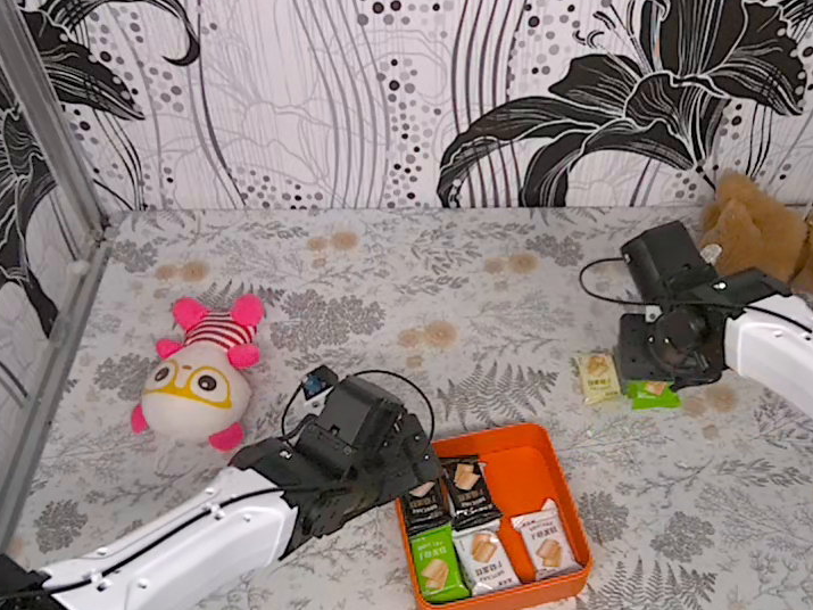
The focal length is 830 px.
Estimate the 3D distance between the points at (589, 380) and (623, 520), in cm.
18.0
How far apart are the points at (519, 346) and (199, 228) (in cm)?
51.1
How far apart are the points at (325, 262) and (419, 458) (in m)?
0.45
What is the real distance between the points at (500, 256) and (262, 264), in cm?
34.1
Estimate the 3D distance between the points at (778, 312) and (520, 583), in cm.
40.4
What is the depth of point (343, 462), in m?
0.68
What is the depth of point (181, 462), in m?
0.98
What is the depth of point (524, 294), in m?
1.15
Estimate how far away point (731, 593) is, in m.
0.88
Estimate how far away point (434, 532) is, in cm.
89.6
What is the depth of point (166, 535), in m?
0.52
